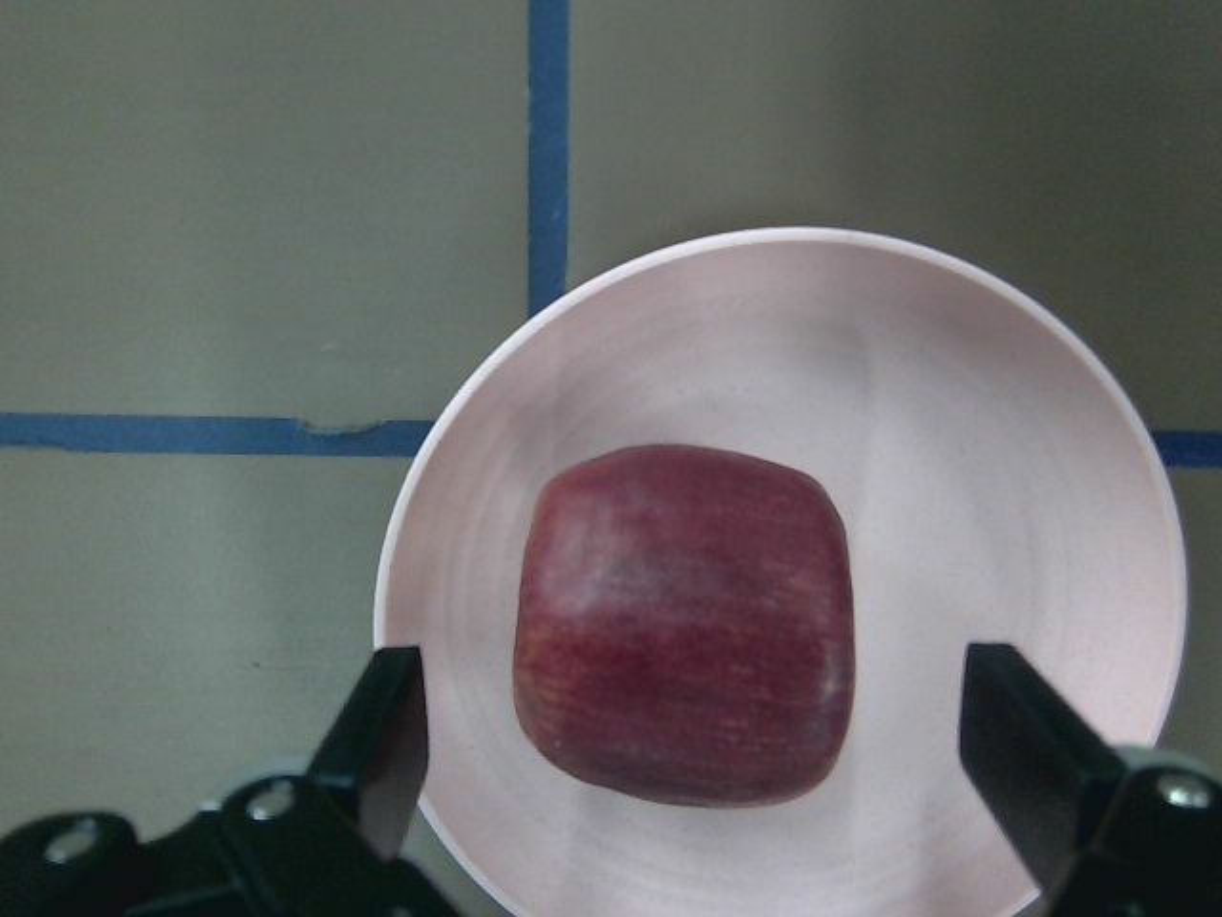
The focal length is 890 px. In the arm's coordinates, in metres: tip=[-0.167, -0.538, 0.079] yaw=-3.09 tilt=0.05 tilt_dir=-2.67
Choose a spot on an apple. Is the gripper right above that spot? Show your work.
Apple: at (684, 639)
Going straight down, the gripper lands at: (689, 667)
Offset right in the image ≈ -0.001 m
Offset up in the image ≈ 0.005 m
Image right, in the arm's axes = (cos(yaw), sin(yaw)) = (cos(-3.09), sin(-3.09)) = (-0.999, -0.052)
Image up, in the arm's axes = (-sin(yaw), cos(yaw)) = (0.052, -0.999)
Move = offset right * image right + offset up * image up = -0.001 * (-0.999, -0.052) + 0.005 * (0.052, -0.999) = (0.001, -0.005) m
New position = tip + move = (-0.167, -0.538) + (0.001, -0.005) = (-0.166, -0.543) m
Distance to move = sqrt(0.001^2 + (-0.005)^2) = 0.005 m
Lined up (within 0.02 m)? 0.005 < 0.02, so yes
